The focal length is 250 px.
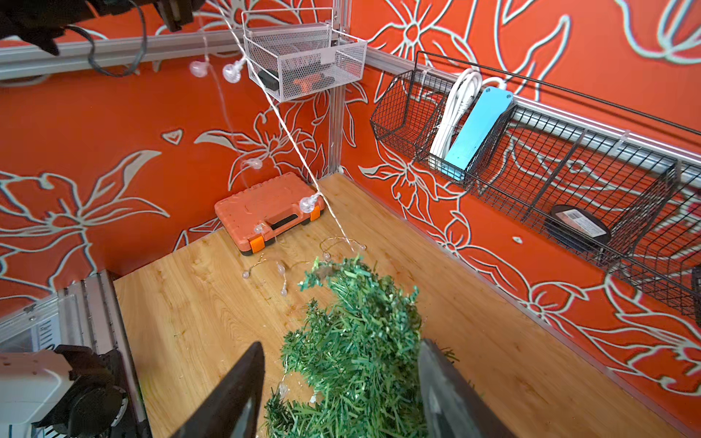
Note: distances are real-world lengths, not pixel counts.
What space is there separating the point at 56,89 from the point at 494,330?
94.6 cm

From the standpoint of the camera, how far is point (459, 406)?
6.6cm

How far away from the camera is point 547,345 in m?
0.546

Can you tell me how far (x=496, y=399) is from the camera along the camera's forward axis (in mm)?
469

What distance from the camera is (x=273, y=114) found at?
69.9 centimetres

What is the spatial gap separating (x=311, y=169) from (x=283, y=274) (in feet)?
1.406

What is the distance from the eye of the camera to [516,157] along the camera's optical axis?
1.676 ft

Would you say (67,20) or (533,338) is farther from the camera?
(533,338)

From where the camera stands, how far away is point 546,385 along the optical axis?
491mm

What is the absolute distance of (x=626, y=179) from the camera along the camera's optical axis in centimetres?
40.5

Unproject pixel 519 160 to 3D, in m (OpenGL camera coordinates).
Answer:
(0.367, 0.104, -0.508)

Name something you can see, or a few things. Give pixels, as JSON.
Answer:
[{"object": "string lights", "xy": [307, 204]}, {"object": "tree", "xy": [360, 352]}]

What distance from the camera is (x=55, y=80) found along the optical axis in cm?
40.0

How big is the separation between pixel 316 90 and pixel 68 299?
70.8cm

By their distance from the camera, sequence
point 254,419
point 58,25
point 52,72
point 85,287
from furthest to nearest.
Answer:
point 85,287 → point 52,72 → point 58,25 → point 254,419

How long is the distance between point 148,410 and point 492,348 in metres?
0.673

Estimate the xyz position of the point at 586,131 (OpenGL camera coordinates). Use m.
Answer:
(0.385, 0.120, -0.387)

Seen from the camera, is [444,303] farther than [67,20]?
Yes
